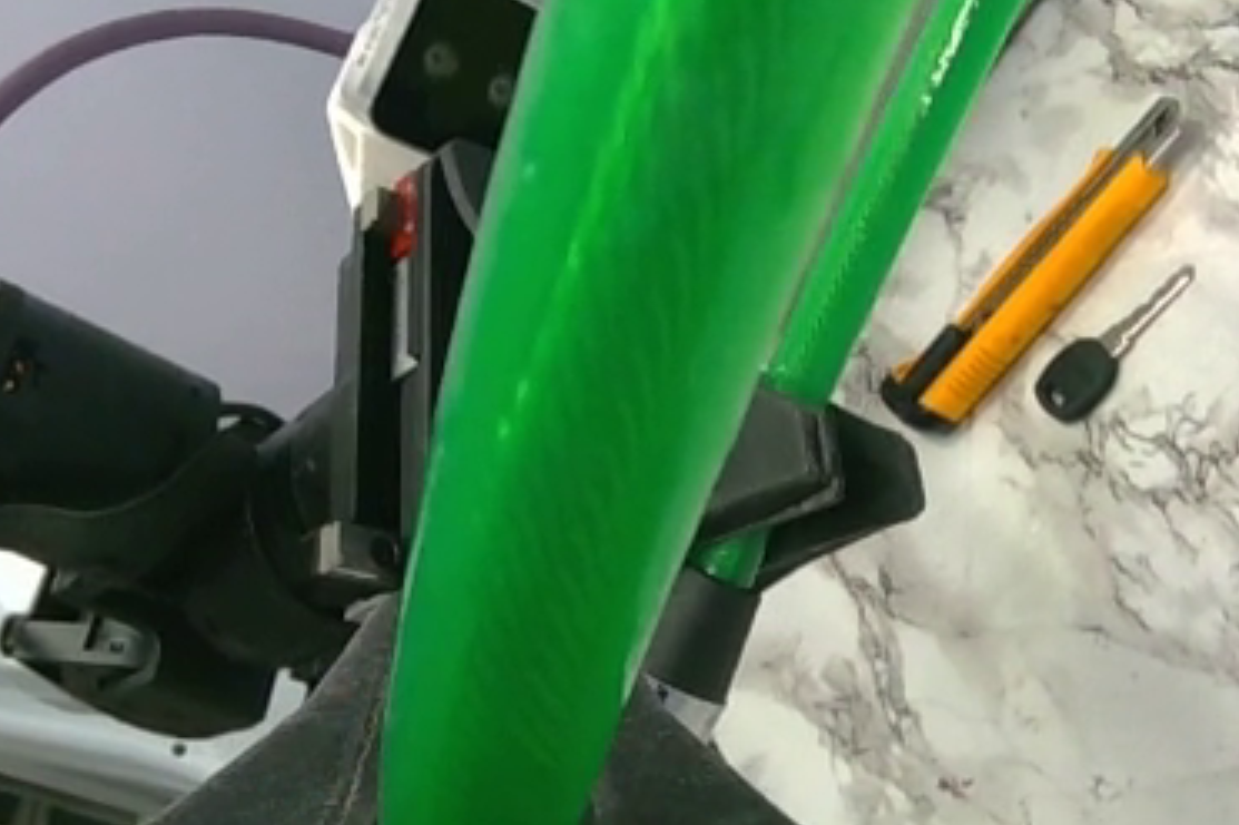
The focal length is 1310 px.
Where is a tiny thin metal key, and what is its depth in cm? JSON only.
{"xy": [1073, 385], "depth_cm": 43.6}
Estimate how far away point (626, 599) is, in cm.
7.4
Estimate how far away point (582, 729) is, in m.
0.08
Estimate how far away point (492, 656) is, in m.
0.07
